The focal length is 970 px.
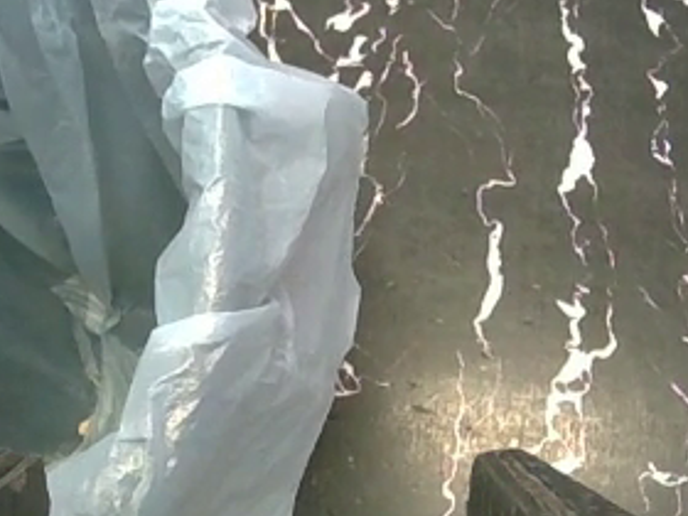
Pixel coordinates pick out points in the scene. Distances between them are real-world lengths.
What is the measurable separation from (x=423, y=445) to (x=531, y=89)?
0.179 metres

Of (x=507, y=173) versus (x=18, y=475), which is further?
(x=507, y=173)

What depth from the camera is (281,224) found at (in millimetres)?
193

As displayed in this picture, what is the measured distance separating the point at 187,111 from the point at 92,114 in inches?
4.19

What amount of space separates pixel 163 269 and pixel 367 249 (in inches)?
10.95

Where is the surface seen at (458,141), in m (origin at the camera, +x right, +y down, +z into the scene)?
(0.054, -0.055, 0.475)

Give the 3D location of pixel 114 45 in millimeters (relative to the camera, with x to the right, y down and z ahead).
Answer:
(-57, -53, 242)

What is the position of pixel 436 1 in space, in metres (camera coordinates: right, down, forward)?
(0.045, -0.127, 0.497)

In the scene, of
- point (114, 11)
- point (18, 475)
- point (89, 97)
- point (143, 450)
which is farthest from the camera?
point (89, 97)

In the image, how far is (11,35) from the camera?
253mm

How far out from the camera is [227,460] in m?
0.183

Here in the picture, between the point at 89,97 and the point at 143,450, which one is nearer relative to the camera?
the point at 143,450

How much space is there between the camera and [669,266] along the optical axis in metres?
0.449

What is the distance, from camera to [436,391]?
1.452 feet

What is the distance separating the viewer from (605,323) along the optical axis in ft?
1.457

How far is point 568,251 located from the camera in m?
0.455

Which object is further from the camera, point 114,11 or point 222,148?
point 114,11

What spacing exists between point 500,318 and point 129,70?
25.1 centimetres

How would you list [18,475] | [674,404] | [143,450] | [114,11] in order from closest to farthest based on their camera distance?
[18,475] → [143,450] → [114,11] → [674,404]

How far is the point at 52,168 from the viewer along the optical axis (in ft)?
1.032

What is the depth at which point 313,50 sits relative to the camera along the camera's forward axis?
497 mm

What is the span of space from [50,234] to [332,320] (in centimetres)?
20.0

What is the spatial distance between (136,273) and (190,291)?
217mm
